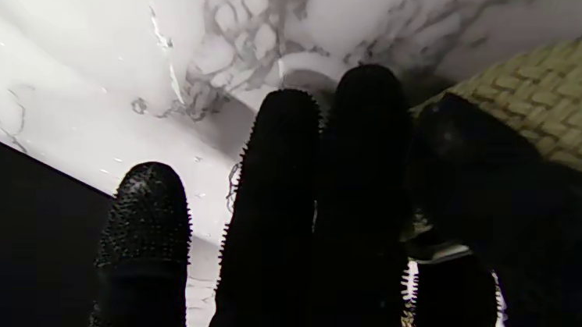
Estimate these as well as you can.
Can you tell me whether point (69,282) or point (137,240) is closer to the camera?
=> point (137,240)
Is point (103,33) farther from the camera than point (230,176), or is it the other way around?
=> point (230,176)
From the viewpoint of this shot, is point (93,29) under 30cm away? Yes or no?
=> yes
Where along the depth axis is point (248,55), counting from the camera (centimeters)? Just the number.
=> 11.4
